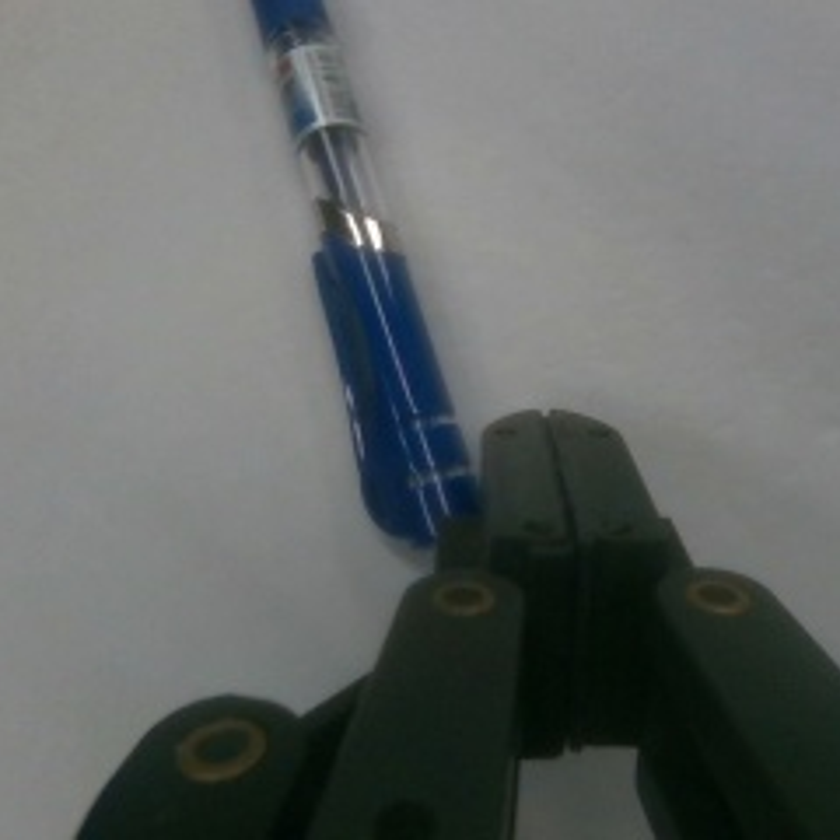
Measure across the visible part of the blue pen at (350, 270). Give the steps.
True size ~ 1.4 cm
Edge pixels: (316, 279), (401, 258)
Size in the image = sqrt((401 - 316)**2 + (279 - 258)**2) = 88 px
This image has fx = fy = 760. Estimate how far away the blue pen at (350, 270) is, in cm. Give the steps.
Distance from the camera = focal length * true size / size in the image = 760 * 1.4 / 88 = 12.1 cm
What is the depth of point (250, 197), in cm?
12.9
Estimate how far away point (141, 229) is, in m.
0.130
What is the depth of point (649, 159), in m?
0.122
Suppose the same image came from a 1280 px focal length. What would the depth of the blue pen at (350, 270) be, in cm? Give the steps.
Distance from the camera = focal length * true size / size in the image = 1280 * 1.4 / 88 = 20.4 cm
